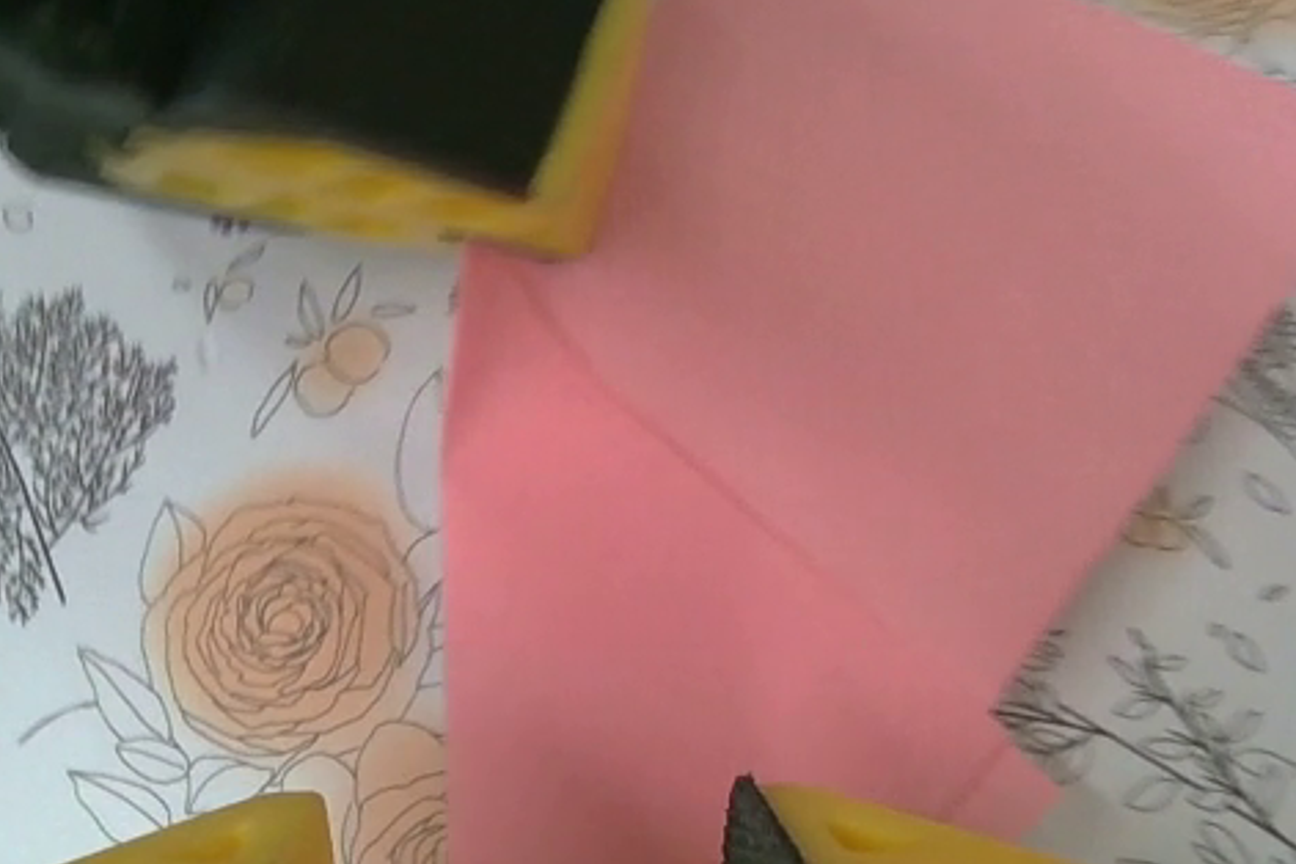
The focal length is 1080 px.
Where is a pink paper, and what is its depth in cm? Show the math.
Location: (950, 235)
Endpoints: (458, 362), (1020, 659)
Apparent size = √((1020 − 458)² + (659 − 362)²) = 636 px
Real size ≈ 8.6 cm
Depth = focal length × real size ÷ apparent size = 1080 × 8.6 ÷ 636 = 14.6 cm
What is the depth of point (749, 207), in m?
0.17
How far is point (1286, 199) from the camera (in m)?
0.16
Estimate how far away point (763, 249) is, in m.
0.16
